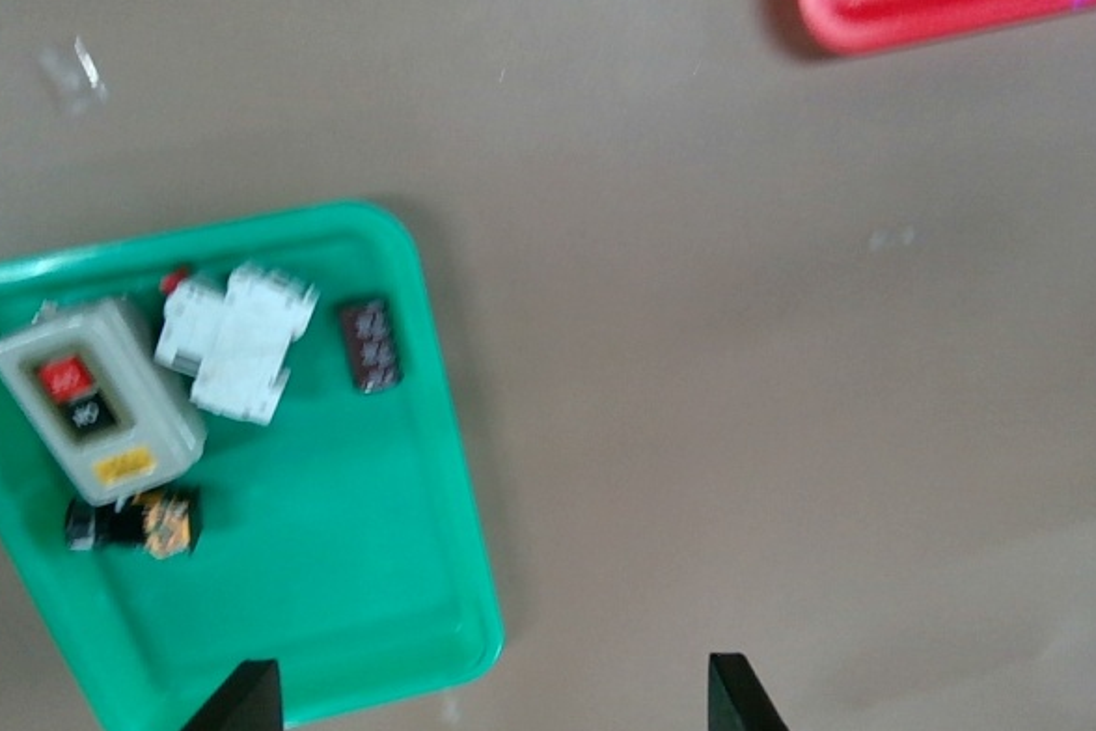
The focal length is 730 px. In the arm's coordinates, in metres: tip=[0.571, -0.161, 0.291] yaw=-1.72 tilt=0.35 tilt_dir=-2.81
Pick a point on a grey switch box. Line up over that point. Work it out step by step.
Grey switch box: at (95, 403)
Where the gripper would land: (443, 312)
Offset right in the picture ≈ -0.181 m
Offset up in the picture ≈ -0.020 m
Picture right, in the arm's axes = (cos(yaw), sin(yaw)) = (cos(-1.72), sin(-1.72)) = (-0.149, -0.989)
Picture up, in the arm's axes = (-sin(yaw), cos(yaw)) = (0.989, -0.149)
Move = offset right * picture right + offset up * picture up = -0.181 * (-0.149, -0.989) + (-0.020) * (0.989, -0.149) = (0.007, 0.182) m
Goal = tip + move = (0.571, -0.161) + (0.007, 0.182) = (0.578, 0.021) m
Length of the move = sqrt(0.007^2 + 0.182^2) = 0.182 m
Lined up before moving (within 0.02 m)? 0.182 >= 0.02, so no
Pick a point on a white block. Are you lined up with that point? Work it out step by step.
White block: at (235, 338)
Where the gripper would land: (443, 312)
Offset right in the picture ≈ -0.111 m
Offset up in the picture ≈ 0.004 m
Picture right, in the arm's axes = (cos(yaw), sin(yaw)) = (cos(-1.72), sin(-1.72)) = (-0.149, -0.989)
Picture up, in the arm's axes = (-sin(yaw), cos(yaw)) = (0.989, -0.149)
Move = offset right * picture right + offset up * picture up = -0.111 * (-0.149, -0.989) + 0.004 * (0.989, -0.149) = (0.020, 0.109) m
Goal = tip + move = (0.571, -0.161) + (0.020, 0.109) = (0.591, -0.052) m
Length of the move = sqrt(0.020^2 + 0.109^2) = 0.111 m
Lined up (within 0.02 m)? 0.111 >= 0.02, so no
